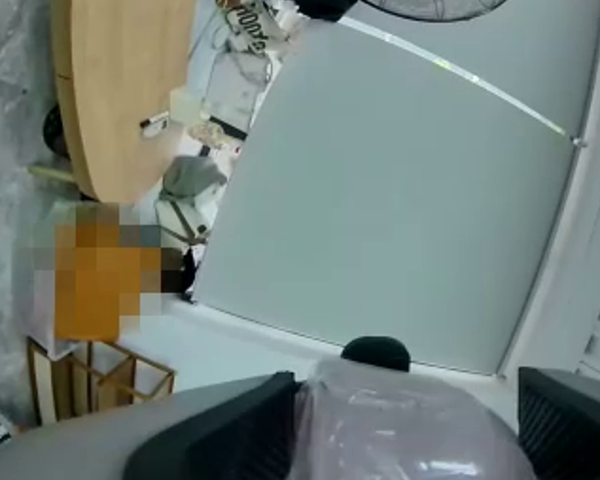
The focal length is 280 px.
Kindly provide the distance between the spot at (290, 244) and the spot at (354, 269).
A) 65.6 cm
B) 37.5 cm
B)

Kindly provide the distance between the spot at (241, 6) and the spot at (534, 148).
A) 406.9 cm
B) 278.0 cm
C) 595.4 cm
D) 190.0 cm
D)

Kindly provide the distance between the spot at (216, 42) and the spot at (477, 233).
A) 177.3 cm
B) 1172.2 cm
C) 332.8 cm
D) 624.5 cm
A)

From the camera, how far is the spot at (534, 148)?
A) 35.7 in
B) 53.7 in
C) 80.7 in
B)

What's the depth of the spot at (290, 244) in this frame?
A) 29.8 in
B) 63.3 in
B)

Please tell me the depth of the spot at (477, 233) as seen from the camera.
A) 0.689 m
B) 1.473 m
B)

